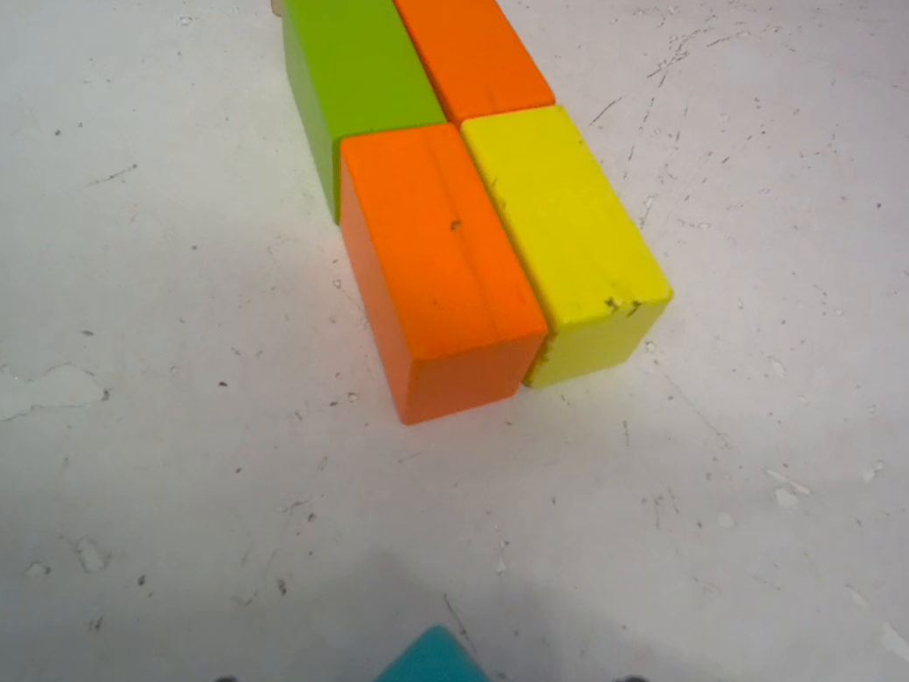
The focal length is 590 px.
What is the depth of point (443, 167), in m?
0.140
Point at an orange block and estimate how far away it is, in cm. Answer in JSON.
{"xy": [487, 77], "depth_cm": 15.8}
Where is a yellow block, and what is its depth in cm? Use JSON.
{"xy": [592, 267], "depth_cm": 13.3}
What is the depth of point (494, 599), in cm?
12.7
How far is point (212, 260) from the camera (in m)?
0.157
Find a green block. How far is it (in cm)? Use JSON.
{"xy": [352, 62], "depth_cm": 15.4}
